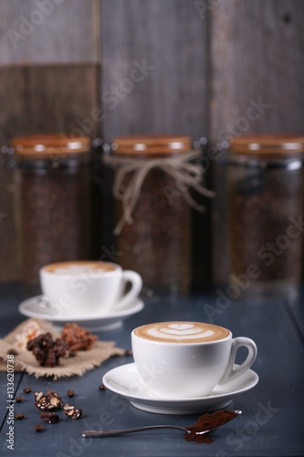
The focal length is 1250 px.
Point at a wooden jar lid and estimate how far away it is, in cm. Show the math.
Position in the image: (152, 144)
Edges: (112, 145), (191, 143)
Size in the image = sqrt((191 - 112)^2 + (145 - 143)^2) = 79 px
Real size: about 10.7 cm
Depth = focal length * real size / size in the image = 1250 * 10.7 / 79 = 169.3 cm
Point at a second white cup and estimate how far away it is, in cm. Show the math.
Position in the image: (88, 288)
Edges: (41, 288), (141, 288)
Size in the image = 141 - 41 = 100 px
Real size: about 12.1 cm
Depth = focal length * real size / size in the image = 1250 * 12.1 / 100 = 151.2 cm
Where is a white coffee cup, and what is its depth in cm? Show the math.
Position in the image: (187, 357)
Edges: (133, 356), (255, 358)
Size in the image = sqrt((255 - 133)^2 + (358 - 356)^2) = 122 px
Real size: about 11.9 cm
Depth = focal length * real size / size in the image = 1250 * 11.9 / 122 = 121.9 cm
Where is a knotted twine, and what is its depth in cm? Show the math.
Position in the image: (142, 169)
Edges: (113, 186), (203, 172)
Size in the image = sqrt((203 - 113)^2 + (186 - 172)^2) = 91 px
Real size: about 12.4 cm
Depth = focal length * real size / size in the image = 1250 * 12.4 / 91 = 170.3 cm
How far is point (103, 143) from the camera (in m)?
1.82
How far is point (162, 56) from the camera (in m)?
1.79
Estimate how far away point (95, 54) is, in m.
1.80
